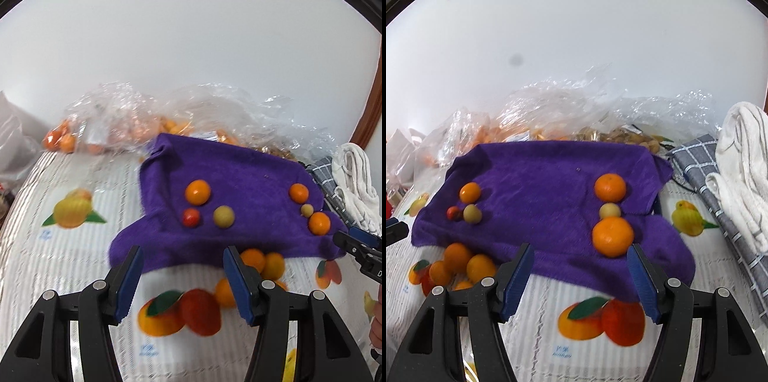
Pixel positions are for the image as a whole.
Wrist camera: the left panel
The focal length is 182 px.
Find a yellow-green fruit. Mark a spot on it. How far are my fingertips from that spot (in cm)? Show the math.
Where the fingertips would meet: pixel (183, 250), depth: about 13.1 cm
Yellow-green fruit: pixel (223, 216), depth: about 21.1 cm
Ahead = object depth - fingertip depth = 21.1 - 13.1 = 8.0 cm
Right of the fingertips: about 4.8 cm
Down from the fingertips: about -1.9 cm
Straight-line distance = sqrt(ahead^2 + right^2 + down^2) = sqrt(8.0^2 + 4.8^2 + (-1.9)^2) = 9.5 cm
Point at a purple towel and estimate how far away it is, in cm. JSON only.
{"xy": [231, 181], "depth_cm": 29.5}
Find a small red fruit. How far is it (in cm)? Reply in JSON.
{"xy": [190, 217], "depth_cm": 20.5}
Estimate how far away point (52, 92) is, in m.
0.287
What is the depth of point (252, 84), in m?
0.336
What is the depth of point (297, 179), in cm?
34.3
